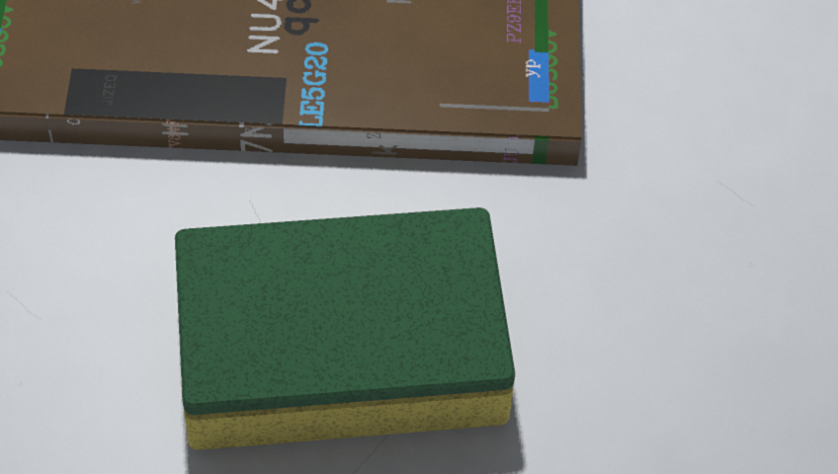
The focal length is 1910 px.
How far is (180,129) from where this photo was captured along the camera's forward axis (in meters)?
0.61

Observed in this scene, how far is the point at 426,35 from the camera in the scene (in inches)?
24.92

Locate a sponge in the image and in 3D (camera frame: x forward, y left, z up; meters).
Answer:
[341, 328], at (0.551, 0.022, -0.026)

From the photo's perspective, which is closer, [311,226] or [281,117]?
[311,226]

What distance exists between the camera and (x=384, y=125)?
0.61 metres

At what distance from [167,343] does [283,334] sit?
0.05 m

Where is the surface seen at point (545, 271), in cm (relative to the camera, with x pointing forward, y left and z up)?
(59.8, -4.0, -1.1)

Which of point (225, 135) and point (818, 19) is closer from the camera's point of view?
point (225, 135)

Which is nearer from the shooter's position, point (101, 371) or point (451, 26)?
point (101, 371)

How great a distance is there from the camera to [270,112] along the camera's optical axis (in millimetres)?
612

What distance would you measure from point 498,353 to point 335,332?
4.7 centimetres

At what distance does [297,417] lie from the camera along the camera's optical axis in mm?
546

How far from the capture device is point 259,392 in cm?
53.8

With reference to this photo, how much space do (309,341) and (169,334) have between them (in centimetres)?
5.5

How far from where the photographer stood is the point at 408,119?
0.61m

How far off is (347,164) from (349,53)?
38 millimetres

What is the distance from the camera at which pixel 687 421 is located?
22.40 inches

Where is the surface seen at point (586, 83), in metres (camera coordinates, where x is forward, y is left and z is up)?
(0.641, -0.056, 0.052)
